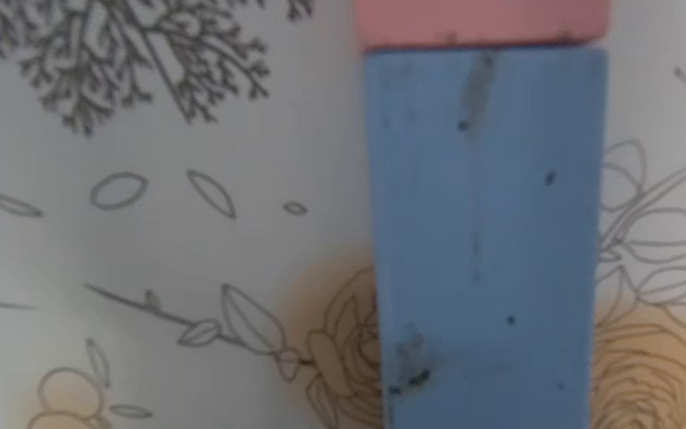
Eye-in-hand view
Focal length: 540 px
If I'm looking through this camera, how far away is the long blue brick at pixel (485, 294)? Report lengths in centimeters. roughly 6.6 centimeters
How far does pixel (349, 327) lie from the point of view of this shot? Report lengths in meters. roughly 0.082 meters
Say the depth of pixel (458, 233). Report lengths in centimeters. roughly 6.5 centimeters
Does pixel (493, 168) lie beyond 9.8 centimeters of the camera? no
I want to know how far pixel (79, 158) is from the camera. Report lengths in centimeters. roughly 8.0 centimeters
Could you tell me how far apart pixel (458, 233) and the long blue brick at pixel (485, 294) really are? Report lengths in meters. roughly 0.008 meters
